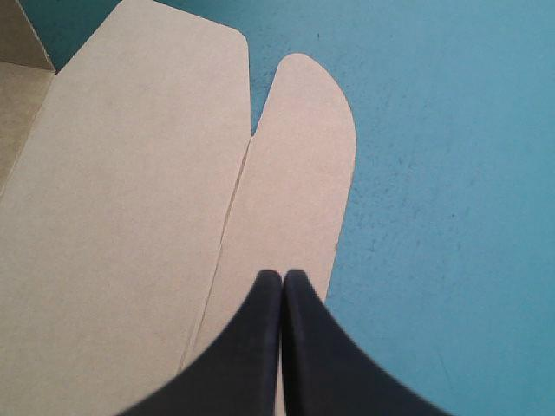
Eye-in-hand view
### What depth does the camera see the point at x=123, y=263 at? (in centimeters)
35.4 cm

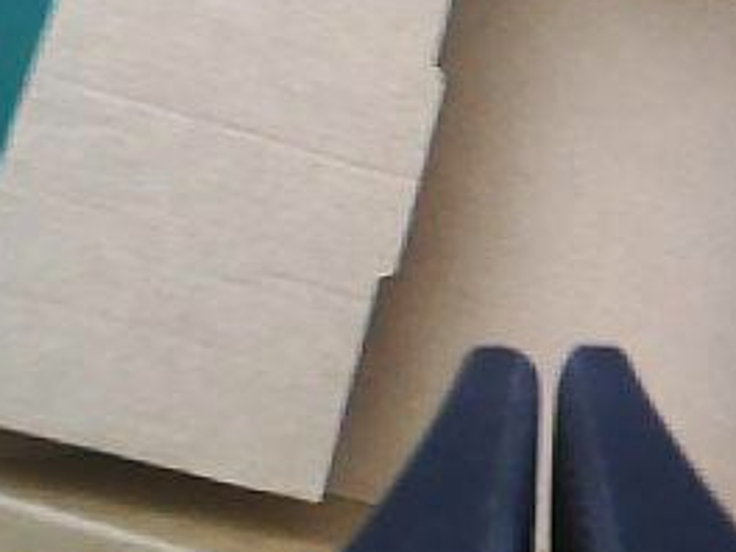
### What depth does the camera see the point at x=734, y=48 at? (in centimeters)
39.6 cm

